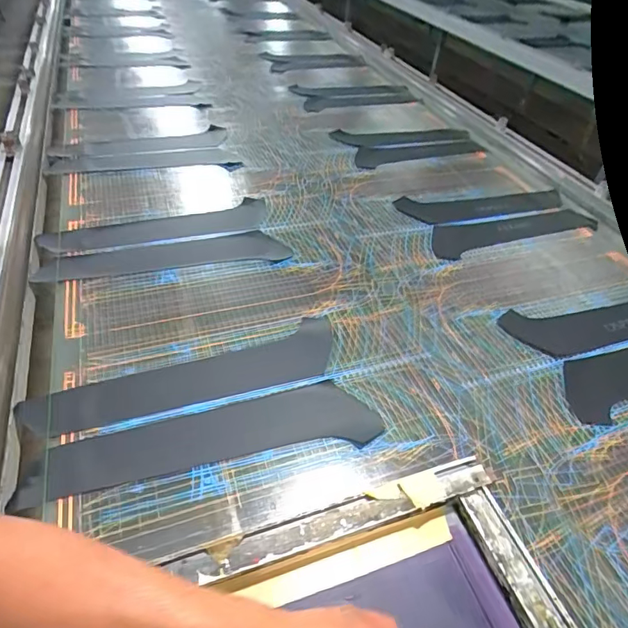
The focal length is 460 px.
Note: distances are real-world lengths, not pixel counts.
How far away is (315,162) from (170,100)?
0.62 meters

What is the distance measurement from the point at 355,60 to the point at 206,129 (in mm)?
839

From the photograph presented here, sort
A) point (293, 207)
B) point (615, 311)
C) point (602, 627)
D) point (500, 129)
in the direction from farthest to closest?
1. point (500, 129)
2. point (293, 207)
3. point (615, 311)
4. point (602, 627)

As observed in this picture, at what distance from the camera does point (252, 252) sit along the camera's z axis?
883 mm

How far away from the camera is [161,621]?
289mm

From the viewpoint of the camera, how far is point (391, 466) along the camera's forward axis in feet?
1.88

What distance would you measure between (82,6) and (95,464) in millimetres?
2298

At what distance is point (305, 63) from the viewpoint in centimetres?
184.3

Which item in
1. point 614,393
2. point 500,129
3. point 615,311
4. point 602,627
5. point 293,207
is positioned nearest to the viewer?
point 602,627

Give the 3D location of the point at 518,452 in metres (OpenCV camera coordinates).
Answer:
(0.268, 0.182, 0.601)

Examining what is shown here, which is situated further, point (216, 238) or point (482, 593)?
point (216, 238)

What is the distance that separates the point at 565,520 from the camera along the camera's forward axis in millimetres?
540

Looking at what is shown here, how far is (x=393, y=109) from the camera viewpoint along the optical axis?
1.49 m

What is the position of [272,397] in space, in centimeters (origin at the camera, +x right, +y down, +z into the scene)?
(-5.8, 11.7, 63.8)

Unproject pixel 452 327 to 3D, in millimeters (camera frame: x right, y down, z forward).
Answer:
(233, 23, 768)

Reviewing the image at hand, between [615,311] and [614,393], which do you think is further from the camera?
[615,311]

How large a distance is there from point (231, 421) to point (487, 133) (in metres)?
1.18

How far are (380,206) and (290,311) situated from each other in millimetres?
422

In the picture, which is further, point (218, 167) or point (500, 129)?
point (500, 129)

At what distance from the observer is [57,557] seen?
0.29 meters

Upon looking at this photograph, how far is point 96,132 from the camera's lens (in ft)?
4.07

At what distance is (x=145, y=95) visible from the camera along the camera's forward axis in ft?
4.85

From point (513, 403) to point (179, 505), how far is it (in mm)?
472
